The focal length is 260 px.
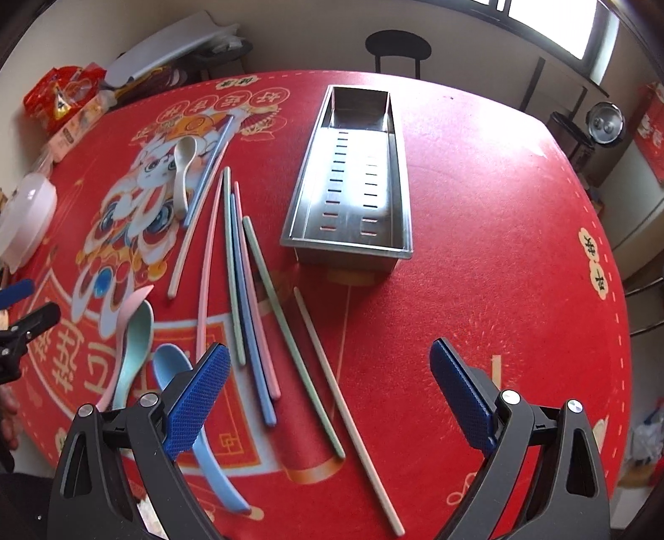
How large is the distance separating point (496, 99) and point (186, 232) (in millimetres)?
1455

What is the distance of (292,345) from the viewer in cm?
18.8

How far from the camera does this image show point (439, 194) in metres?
0.26

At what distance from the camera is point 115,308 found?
0.20m

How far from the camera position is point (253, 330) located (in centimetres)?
19.4

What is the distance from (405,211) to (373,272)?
58 mm

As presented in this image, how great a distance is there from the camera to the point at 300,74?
1.392 feet

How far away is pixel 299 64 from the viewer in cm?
93.3

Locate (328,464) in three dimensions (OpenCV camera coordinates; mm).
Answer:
(-2, 142, 151)

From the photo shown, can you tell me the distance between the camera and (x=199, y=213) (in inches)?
9.99

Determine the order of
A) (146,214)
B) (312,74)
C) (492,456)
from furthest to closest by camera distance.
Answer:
1. (312,74)
2. (146,214)
3. (492,456)

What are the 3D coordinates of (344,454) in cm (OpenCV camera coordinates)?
(1.0, 13.2, 15.3)

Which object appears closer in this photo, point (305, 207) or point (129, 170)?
point (305, 207)

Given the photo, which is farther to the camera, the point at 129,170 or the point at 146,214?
the point at 129,170

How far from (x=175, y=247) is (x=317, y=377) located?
0.628ft

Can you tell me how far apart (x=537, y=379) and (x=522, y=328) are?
53 millimetres

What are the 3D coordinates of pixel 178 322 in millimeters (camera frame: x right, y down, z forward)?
(-137, 47, 200)

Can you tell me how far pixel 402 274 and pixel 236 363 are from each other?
0.16 metres

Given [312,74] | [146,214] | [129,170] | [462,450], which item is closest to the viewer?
[462,450]

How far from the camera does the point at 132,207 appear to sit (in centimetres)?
26.7

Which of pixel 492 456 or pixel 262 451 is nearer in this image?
pixel 492 456

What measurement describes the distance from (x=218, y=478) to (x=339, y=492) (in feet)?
0.31

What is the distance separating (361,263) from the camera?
8.21 inches
